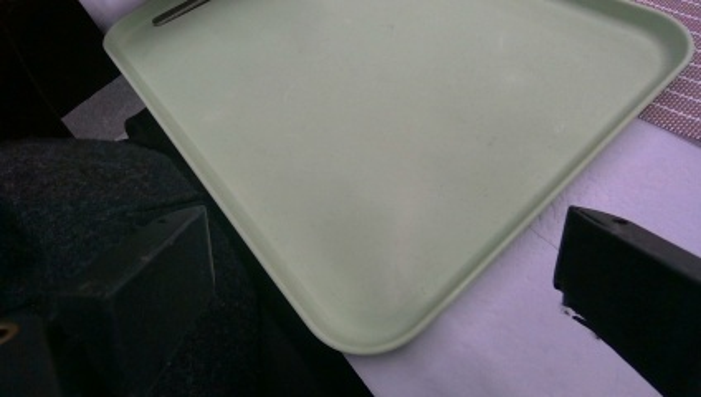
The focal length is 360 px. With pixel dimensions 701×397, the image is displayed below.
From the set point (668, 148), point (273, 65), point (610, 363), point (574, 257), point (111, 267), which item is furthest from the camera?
point (273, 65)

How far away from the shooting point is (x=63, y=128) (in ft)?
1.423

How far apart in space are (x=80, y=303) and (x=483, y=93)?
0.223 meters

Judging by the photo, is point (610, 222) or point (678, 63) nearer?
point (610, 222)

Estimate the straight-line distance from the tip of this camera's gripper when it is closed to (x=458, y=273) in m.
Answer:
0.079

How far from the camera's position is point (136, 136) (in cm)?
35.6

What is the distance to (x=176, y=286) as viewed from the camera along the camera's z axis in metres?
0.075

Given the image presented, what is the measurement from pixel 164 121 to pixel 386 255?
0.632 feet

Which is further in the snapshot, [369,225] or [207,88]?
[207,88]

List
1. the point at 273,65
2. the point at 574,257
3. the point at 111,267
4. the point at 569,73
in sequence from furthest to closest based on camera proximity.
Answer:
1. the point at 273,65
2. the point at 569,73
3. the point at 574,257
4. the point at 111,267

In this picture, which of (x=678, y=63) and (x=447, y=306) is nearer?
(x=447, y=306)

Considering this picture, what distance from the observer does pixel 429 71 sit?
24.0 centimetres

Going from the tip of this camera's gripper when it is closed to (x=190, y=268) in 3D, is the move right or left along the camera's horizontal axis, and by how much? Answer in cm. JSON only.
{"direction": "left", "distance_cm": 4.5}

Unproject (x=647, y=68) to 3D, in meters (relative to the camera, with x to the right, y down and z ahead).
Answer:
(0.171, -0.074, 0.205)

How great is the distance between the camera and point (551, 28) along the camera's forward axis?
235 mm

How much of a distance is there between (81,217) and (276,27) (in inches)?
8.02

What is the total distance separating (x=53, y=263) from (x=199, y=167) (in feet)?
0.301

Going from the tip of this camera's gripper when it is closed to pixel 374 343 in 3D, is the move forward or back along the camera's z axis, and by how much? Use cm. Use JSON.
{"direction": "forward", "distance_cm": 5.0}

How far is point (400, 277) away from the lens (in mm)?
177

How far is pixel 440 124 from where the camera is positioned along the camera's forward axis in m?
0.217

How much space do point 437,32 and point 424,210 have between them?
144mm

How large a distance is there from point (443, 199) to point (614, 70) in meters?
0.131

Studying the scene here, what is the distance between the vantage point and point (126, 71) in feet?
0.984

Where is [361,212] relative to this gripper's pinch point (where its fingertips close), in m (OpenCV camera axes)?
(-0.003, 0.001, 0.086)

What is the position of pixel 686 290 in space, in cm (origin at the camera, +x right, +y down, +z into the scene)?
(5.8, 1.6, 6.2)

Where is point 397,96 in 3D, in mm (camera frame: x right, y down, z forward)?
(31, -66, 235)

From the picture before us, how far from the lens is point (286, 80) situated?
0.868 feet
